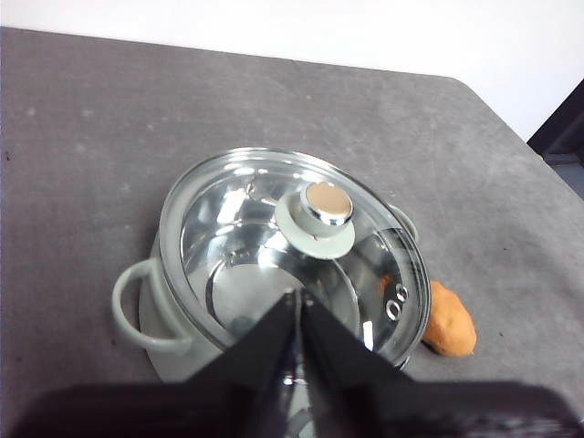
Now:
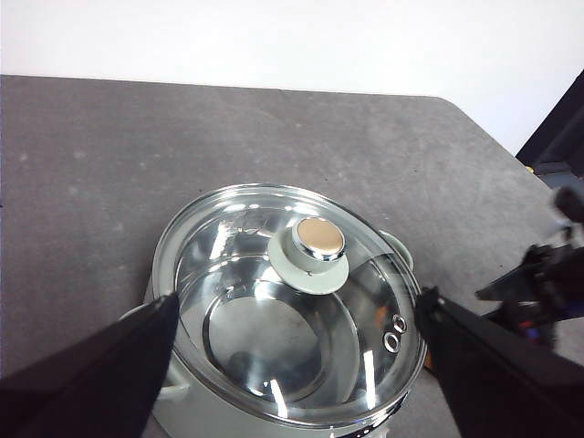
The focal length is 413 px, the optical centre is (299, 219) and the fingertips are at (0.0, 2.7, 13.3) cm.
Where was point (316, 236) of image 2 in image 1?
[324, 200]
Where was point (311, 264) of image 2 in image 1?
[318, 227]
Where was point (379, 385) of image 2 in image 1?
[379, 351]
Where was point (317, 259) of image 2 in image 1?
[324, 223]
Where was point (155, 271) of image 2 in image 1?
[162, 227]
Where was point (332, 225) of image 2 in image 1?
[341, 191]
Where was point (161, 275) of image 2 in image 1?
[167, 232]
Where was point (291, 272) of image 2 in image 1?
[297, 235]
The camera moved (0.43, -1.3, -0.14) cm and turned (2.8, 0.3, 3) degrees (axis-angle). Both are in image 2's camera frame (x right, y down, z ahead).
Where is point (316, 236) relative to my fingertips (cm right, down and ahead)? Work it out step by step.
In image 1: (324, 200)
Lens distortion: small
Without the rotation = (324, 200) rotated by (-2.8, -0.3, -3) degrees = (321, 219)
Shift in y = 219 - 236 = -17 px
Pixels from centre = 219 - 219 = 0 px
Depth = (focal length · move down - pixels from centre · move ahead) / shift = (413 · (-1.3) - 0 · (-0.14)) / (-17) = (-536.9 - 0) / (-17) = -536.9 / (-17) = 31.6 cm
Right of the camera = (x - centre x) · depth / focal length = (316 - 299) · 31.6 / 413 = 1.3 cm
Down from the camera = (y - centre y) · depth / focal length = (236 - 219) · 31.6 / 413 = 1.3 cm
From the fingertips = (right, down, depth) - fingertips = (1.3, 1.3, 31.6) - (0.0, 2.7, 13.3) = (1.3, -1.4, 18.3) cm
Between the fingers? no
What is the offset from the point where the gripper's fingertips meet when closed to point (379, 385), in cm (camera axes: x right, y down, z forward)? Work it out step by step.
In image 1: (379, 351)
Lens distortion: small
Without the rotation = (379, 351) rotated by (-2.8, -0.3, -3) degrees = (386, 369)
Shift in y = 369 - 385 = -16 px
Pixels from centre = 369 - 219 = 150 px
Depth = (focal length · move down - pixels from centre · move ahead) / shift = (413 · (-1.3) - 150 · (-0.14)) / (-16) = (-536.9 - (-21)) / (-16) = -515.9 / (-16) = 32.2 cm
Right of the camera = (x - centre x) · depth / focal length = (379 - 299) · 32.2 / 413 = 6.2 cm
Down from the camera = (y - centre y) · depth / focal length = (385 - 219) · 32.2 / 413 = 12.9 cm
From the fingertips = (right, down, depth) - fingertips = (6.2, 12.9, 32.2) - (0.0, 2.7, 13.3) = (6.2, 10.2, 18.9) cm
Between the fingers? no
